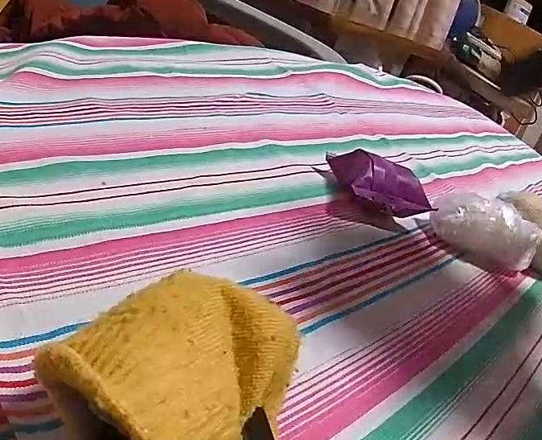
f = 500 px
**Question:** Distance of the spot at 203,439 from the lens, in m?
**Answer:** 0.088 m

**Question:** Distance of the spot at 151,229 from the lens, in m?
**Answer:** 0.201 m

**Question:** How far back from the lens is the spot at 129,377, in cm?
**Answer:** 8.8 cm

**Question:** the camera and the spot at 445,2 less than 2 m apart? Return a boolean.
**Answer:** true

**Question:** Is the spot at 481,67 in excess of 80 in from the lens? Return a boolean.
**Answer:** false

